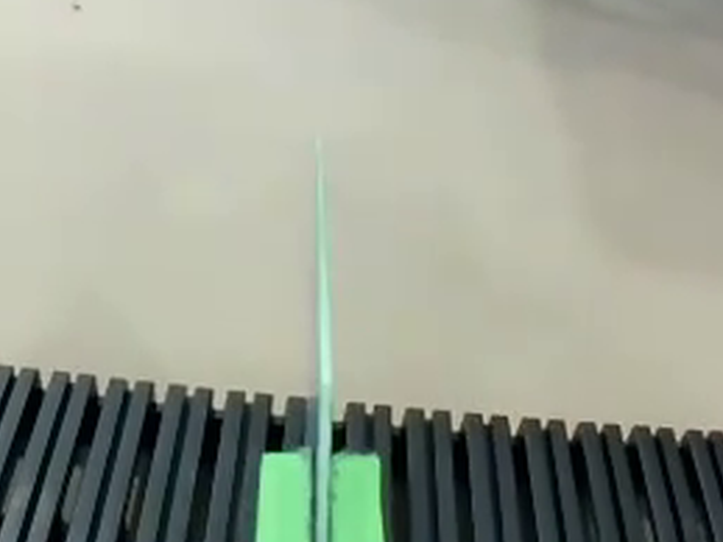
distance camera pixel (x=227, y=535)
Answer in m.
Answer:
0.225 meters
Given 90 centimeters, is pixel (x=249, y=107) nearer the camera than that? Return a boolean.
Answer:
True
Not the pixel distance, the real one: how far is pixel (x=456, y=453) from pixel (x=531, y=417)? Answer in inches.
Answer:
1.6 inches
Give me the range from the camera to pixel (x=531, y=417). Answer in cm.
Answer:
28.9 centimeters
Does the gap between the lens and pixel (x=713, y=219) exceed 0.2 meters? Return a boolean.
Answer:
True
